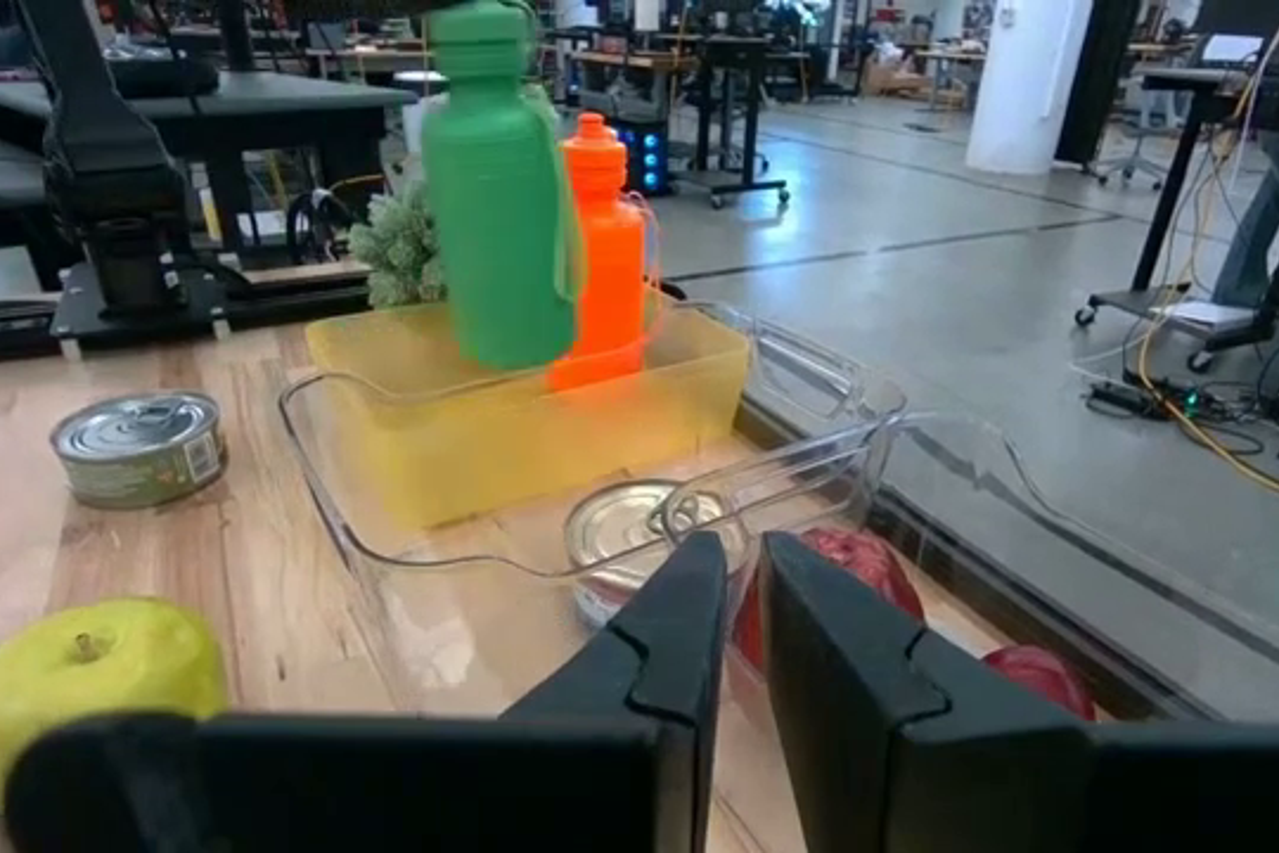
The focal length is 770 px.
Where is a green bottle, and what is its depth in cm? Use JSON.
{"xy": [496, 186], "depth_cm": 39.0}
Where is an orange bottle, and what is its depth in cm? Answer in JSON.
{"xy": [602, 356], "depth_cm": 55.0}
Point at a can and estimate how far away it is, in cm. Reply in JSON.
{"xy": [138, 446], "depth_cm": 43.4}
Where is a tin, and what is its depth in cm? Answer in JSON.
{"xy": [612, 524], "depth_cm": 36.4}
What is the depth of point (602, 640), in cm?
7.2
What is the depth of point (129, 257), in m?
0.623
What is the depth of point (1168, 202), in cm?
312.3
